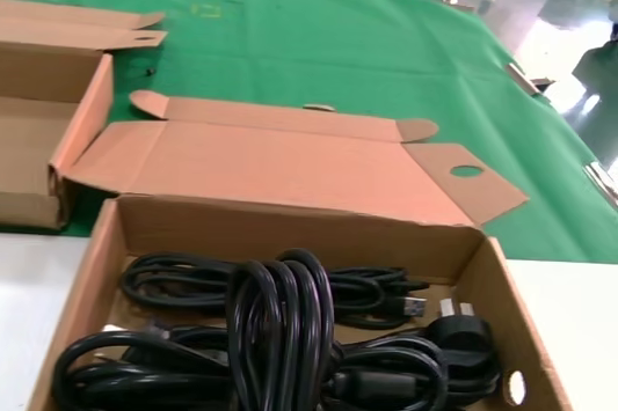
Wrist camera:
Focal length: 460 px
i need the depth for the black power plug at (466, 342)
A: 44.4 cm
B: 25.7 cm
B
